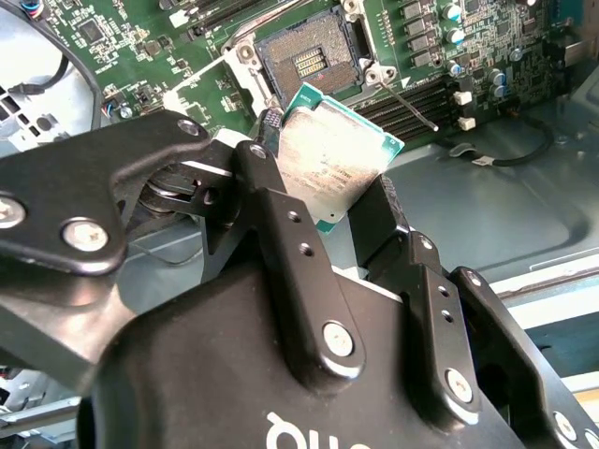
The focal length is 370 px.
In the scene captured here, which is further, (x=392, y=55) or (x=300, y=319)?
(x=392, y=55)

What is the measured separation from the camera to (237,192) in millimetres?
109

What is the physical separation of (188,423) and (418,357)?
1.94 inches

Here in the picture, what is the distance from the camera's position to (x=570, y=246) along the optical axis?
18.2 centimetres

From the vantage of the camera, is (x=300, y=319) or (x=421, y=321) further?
(x=421, y=321)

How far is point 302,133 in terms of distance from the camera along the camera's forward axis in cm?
14.1

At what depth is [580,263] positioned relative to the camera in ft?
0.534

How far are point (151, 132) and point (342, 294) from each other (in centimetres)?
6.3

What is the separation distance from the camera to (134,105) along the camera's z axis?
26.6 cm

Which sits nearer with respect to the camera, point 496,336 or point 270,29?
point 496,336

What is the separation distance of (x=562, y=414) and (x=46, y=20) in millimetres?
316

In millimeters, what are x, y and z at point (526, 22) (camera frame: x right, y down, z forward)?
(148, -130, 238)

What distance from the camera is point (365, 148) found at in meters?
0.146

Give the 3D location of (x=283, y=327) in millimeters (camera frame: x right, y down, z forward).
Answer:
(-3, 20, 70)

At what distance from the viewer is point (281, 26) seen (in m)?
0.236

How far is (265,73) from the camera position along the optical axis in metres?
0.253

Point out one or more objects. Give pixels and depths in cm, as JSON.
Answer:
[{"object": "cpu", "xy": [331, 159], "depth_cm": 14.8}, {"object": "dark square socket", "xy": [309, 62], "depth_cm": 24.9}]

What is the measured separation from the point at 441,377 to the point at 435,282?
0.113 ft
